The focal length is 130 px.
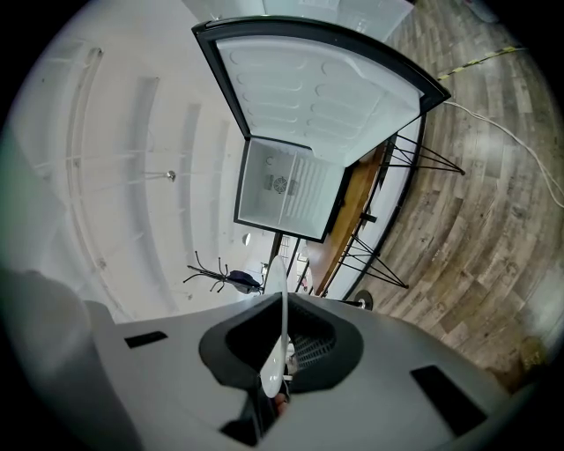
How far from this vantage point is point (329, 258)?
693 mm

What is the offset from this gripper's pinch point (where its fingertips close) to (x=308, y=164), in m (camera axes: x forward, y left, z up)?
(0.689, -0.164, 0.454)

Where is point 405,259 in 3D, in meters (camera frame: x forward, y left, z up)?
(0.955, -1.116, -0.297)

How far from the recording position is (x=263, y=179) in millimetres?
839

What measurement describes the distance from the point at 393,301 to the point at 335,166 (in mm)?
1322

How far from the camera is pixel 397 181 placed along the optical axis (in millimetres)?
1151

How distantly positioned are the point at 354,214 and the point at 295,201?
1.425 feet

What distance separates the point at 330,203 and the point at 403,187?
3.613ft

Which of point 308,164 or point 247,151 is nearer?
point 247,151

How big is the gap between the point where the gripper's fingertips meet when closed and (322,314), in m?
0.05

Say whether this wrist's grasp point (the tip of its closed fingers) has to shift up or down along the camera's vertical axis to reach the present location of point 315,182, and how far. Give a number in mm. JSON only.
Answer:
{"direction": "up", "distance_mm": 344}

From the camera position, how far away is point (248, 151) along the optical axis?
584mm

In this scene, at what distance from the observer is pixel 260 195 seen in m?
0.88

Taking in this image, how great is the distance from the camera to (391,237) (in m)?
1.18

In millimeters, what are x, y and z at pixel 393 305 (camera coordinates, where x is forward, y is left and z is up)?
(942, -1035, -741)

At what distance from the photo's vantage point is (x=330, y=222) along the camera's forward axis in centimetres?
71.3

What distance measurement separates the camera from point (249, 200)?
786 mm

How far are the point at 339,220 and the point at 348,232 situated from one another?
4.30 inches

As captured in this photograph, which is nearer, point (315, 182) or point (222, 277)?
point (315, 182)

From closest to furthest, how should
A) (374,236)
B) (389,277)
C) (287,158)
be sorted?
(287,158) → (389,277) → (374,236)

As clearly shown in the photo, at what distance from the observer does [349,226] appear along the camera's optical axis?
1.846 feet

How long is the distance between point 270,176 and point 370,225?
4.469 feet

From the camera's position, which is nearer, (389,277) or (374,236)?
(389,277)

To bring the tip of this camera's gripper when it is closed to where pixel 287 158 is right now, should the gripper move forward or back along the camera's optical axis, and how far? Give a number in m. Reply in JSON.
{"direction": "forward", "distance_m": 0.682}

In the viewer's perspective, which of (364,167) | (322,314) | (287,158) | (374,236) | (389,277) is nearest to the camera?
(322,314)

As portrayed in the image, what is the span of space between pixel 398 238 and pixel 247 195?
1433 mm

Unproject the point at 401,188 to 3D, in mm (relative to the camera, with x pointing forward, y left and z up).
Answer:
(1107, -1234, 412)
